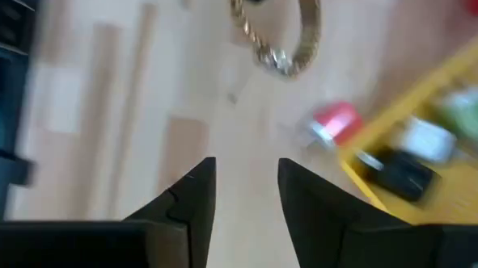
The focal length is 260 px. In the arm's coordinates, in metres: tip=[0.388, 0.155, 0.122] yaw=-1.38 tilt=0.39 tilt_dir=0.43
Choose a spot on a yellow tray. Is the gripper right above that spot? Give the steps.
Yellow tray: pixel (450, 204)
Where the gripper would land: (248, 148)
Gap right in the image ~ 0.168 m
Gap up in the image ~ -0.045 m
Image right, in the arm's axes = (cos(yaw), sin(yaw)) = (cos(-1.38), sin(-1.38)) = (0.190, -0.982)
Image up, in the arm's axes = (-sin(yaw), cos(yaw)) = (0.982, 0.190)
Move = gap right * image right + gap up * image up = 0.168 * (0.190, -0.982) + (-0.045) * (0.982, 0.190) = (-0.012, -0.174) m
New position = tip + move = (0.388, 0.155) + (-0.012, -0.174) = (0.376, -0.019) m
Length of the move = sqrt((-0.012)**2 + (-0.174)**2) = 0.174 m
Lined up (within 0.02 m)? 0.174 >= 0.02, so no
